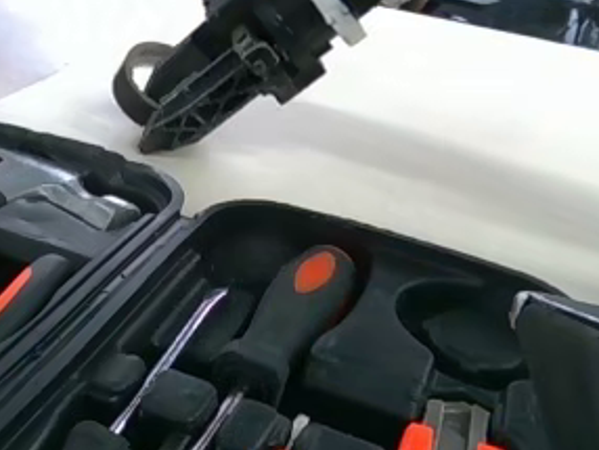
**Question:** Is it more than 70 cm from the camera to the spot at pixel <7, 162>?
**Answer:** no

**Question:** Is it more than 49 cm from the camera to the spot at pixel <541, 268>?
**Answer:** no

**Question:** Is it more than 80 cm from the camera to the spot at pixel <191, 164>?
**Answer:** no

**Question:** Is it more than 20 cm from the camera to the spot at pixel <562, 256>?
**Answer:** yes

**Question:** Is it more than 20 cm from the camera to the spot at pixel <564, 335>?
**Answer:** no

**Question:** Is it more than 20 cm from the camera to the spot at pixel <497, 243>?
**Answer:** yes

